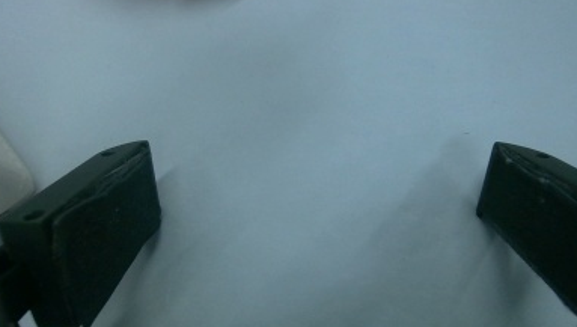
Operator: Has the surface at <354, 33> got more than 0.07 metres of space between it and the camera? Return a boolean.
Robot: True
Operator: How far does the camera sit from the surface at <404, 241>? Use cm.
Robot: 9.3 centimetres.
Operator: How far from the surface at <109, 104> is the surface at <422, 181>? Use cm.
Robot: 10.5 centimetres.
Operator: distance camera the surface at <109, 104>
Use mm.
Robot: 111 millimetres.
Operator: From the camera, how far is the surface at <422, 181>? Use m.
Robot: 0.100 metres.
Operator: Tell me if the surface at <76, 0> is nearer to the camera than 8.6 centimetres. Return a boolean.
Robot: False
